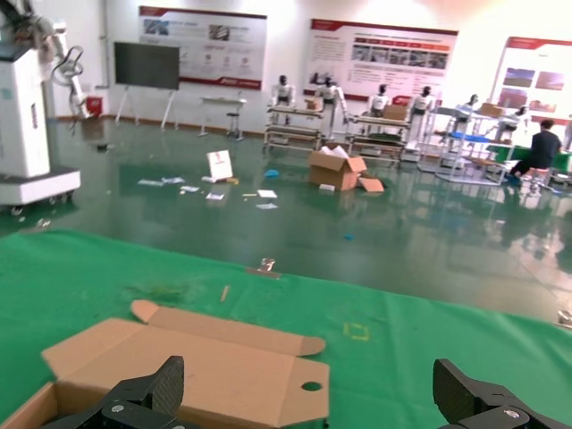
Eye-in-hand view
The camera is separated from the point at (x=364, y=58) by 6511 millimetres.
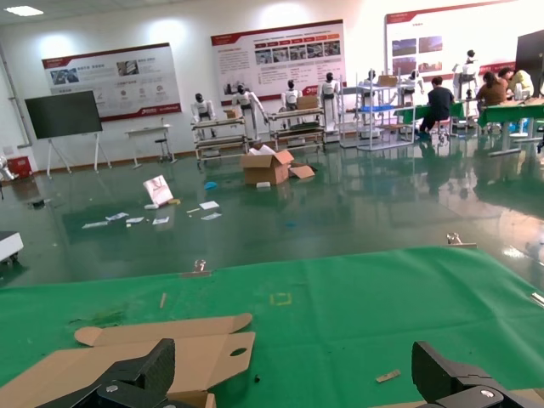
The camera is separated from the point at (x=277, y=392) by 425 millimetres.
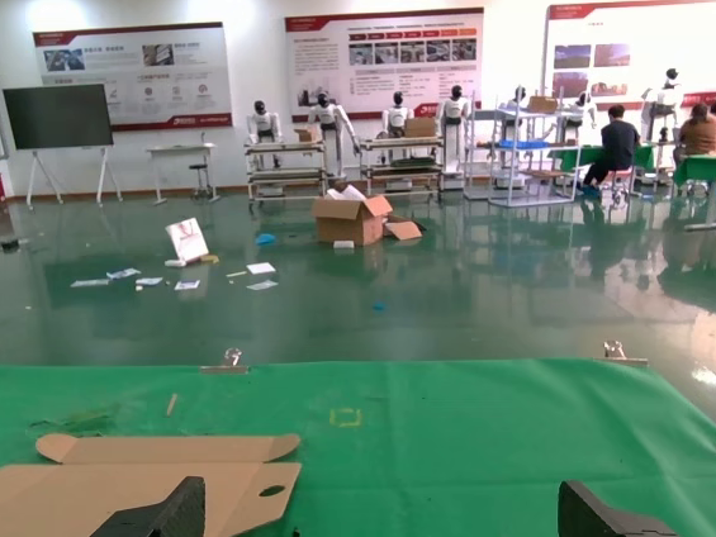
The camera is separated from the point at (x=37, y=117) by 6714 millimetres.
